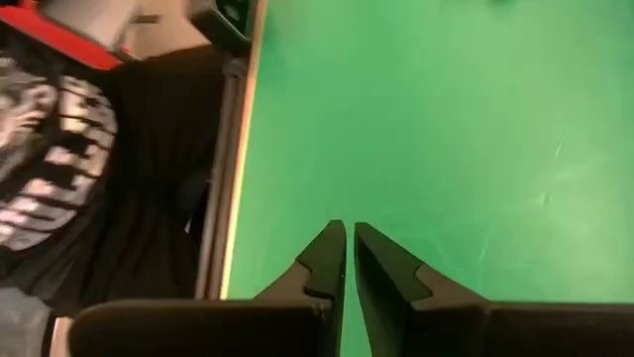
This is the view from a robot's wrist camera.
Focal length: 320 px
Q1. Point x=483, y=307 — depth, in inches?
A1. about 1.4 inches

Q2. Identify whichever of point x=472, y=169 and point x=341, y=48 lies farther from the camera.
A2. point x=341, y=48

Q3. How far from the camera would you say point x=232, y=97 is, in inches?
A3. about 10.5 inches

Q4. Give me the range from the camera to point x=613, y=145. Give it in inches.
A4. about 6.2 inches

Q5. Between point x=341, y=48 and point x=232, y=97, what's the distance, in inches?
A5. about 3.8 inches

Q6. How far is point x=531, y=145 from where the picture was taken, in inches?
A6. about 6.8 inches

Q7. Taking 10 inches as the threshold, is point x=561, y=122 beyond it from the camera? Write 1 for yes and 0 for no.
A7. 0

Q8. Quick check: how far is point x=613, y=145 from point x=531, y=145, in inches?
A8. about 1.4 inches

